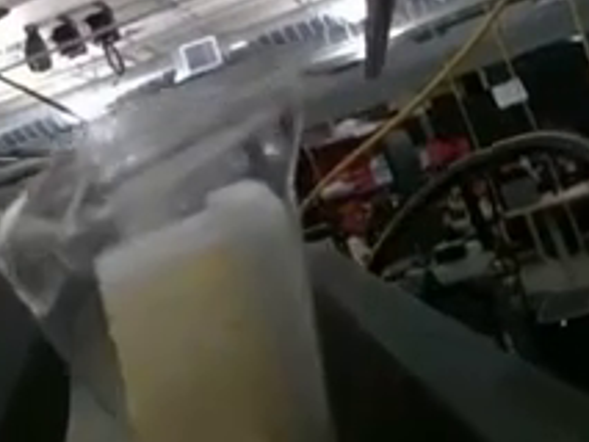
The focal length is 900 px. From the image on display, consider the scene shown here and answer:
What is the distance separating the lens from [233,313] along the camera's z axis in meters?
0.088

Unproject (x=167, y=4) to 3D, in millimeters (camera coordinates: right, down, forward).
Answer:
(-765, -1314, 5336)

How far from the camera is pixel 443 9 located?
5703mm

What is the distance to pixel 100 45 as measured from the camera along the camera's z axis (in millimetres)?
5341

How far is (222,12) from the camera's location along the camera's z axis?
547.5 cm

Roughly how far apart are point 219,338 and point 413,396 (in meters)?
0.020

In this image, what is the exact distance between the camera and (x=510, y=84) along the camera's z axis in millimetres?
5872

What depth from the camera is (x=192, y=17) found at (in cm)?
544.8

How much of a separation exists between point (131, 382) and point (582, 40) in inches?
242.11

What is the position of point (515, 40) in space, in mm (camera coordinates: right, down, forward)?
(1332, -1134, 5881)

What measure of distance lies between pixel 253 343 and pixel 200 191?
1.6 cm

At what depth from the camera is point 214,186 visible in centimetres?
9.4

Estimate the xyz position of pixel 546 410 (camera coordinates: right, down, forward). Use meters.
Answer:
(0.018, 0.014, 0.073)

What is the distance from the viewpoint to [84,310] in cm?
9.1

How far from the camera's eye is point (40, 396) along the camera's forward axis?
8.0 cm
